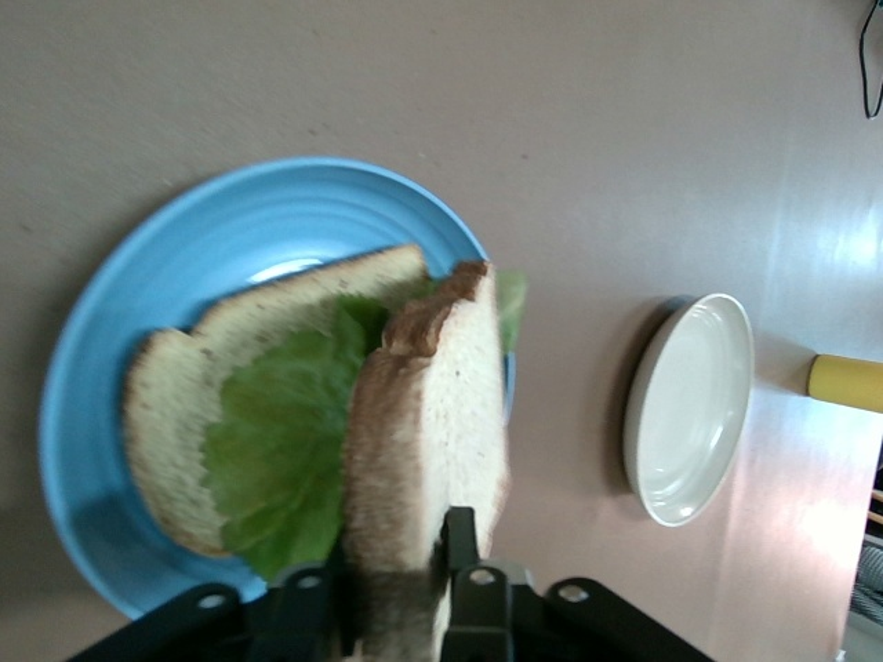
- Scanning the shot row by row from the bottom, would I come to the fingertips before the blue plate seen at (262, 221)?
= Yep
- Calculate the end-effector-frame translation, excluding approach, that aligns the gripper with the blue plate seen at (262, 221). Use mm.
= left by 60, up by 103
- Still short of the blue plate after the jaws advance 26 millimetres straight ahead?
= Yep
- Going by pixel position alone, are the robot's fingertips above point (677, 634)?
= Yep
